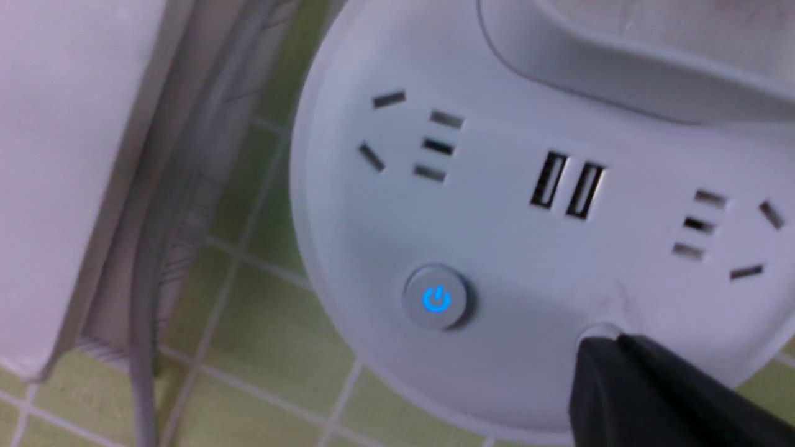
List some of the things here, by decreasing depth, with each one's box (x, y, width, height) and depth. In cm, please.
- gray cable: [130, 0, 145, 447]; 16.0 cm
- white round power strip: [291, 0, 504, 444]; 13.3 cm

